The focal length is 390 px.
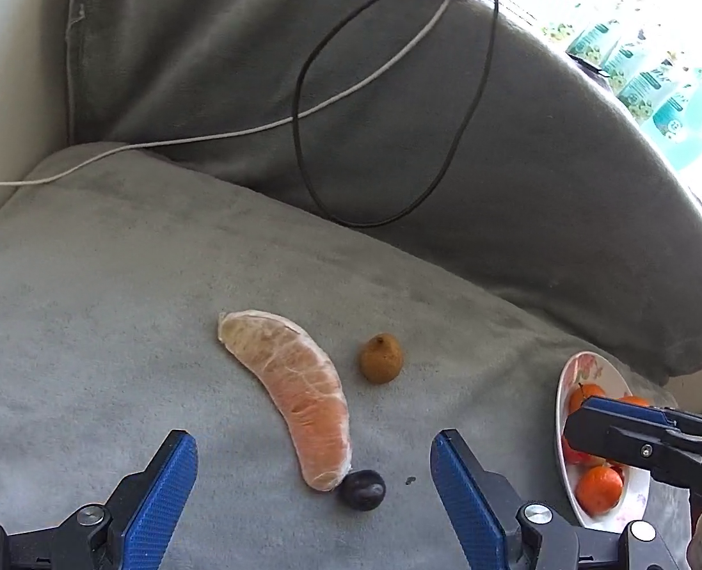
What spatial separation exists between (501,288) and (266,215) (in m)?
0.230

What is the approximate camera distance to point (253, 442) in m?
0.187

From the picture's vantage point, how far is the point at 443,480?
98mm

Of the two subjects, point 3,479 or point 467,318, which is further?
point 467,318

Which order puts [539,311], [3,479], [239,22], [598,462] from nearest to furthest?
[3,479] → [239,22] → [598,462] → [539,311]

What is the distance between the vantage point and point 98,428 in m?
0.154

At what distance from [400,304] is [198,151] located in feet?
0.625

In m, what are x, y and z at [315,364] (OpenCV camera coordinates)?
(-0.019, 0.042, 0.203)

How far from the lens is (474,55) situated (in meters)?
0.202

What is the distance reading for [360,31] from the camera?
0.652ft

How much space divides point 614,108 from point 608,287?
195mm

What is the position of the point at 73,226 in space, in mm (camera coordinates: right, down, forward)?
(-172, -42, 202)

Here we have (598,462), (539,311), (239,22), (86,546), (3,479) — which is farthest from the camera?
(539,311)

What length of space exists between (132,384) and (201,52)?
20.5 cm

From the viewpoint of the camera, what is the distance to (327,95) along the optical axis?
0.778 ft

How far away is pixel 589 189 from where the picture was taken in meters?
0.261

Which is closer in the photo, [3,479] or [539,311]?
[3,479]

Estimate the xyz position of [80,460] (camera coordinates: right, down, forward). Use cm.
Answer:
(-12.8, 8.1, 14.1)

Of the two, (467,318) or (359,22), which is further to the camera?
(467,318)

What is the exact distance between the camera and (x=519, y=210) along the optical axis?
0.292m

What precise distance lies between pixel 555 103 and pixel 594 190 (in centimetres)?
8.4

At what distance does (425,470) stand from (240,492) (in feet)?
0.373

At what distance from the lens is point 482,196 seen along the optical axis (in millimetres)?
288
